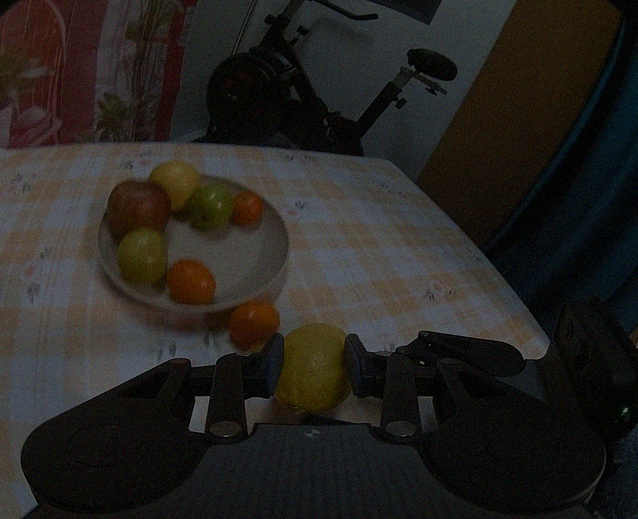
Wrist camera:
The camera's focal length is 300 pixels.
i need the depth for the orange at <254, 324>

8.8 in

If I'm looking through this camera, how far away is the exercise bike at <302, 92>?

44.3 in

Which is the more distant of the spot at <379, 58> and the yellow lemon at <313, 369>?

The spot at <379, 58>

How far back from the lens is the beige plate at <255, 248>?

12.3 in

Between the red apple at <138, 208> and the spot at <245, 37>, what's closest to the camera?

The red apple at <138, 208>

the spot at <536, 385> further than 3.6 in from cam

Yes

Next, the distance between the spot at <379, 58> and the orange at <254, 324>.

56.5 in

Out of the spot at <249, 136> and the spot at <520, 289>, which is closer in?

The spot at <520, 289>

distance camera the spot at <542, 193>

26.8 in

